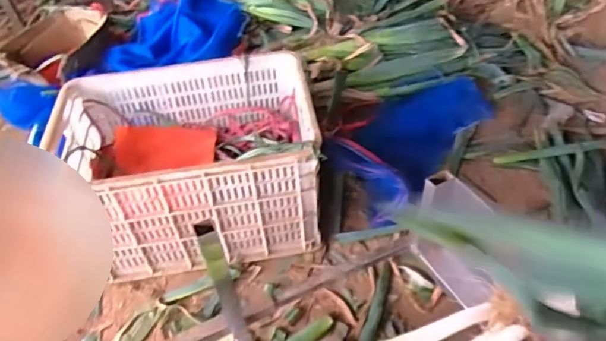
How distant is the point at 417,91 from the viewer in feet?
4.380

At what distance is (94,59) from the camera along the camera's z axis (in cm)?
144.2

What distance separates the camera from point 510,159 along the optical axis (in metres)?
1.171

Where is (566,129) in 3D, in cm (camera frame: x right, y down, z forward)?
(68.6, -10.6, 122.6)

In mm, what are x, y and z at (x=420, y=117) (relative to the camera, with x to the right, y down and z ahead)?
(327, -148, 1313)

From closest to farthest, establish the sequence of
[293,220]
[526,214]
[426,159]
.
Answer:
[293,220], [526,214], [426,159]

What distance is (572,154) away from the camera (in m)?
1.131

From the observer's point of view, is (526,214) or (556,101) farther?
(556,101)

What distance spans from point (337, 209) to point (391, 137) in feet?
1.105

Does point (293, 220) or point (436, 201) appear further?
point (293, 220)

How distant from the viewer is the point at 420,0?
1.517m

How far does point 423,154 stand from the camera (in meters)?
1.277

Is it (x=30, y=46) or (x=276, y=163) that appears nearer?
(x=276, y=163)

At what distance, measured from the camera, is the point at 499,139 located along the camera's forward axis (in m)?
1.224

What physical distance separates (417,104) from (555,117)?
367 millimetres

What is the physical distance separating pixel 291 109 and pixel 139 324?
570 mm

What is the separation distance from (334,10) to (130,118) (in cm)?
75.5

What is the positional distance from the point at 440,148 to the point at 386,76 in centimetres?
25.2

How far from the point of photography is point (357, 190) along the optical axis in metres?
1.103

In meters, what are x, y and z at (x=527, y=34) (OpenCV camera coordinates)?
(0.709, -0.428, 1.485)

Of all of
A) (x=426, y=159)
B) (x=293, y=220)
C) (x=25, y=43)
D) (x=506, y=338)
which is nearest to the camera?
(x=506, y=338)

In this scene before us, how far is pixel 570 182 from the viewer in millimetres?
1076

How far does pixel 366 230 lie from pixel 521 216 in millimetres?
350
